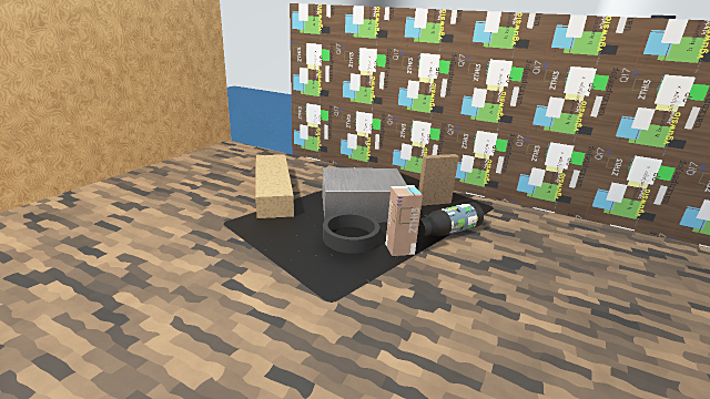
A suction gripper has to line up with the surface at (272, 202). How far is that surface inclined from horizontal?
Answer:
89°
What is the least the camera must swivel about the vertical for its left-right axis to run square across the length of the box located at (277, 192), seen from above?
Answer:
14°
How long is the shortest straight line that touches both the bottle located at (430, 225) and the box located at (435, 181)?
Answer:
0.070 m
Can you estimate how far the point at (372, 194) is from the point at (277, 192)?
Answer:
0.166 m
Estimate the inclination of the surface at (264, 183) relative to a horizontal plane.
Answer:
0°
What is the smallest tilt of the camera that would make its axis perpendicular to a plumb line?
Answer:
25°
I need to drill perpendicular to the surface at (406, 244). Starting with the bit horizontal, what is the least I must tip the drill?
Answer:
0°
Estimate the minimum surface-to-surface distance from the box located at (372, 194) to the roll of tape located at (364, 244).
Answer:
0.006 m
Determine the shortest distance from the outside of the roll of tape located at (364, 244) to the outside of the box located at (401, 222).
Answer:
0.012 m
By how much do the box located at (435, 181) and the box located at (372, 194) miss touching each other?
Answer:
0.039 m
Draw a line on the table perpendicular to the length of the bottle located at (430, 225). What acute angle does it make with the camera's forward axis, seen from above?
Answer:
29°
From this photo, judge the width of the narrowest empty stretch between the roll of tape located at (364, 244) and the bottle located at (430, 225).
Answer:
0.059 m
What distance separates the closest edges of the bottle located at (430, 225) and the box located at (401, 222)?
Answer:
0.023 m
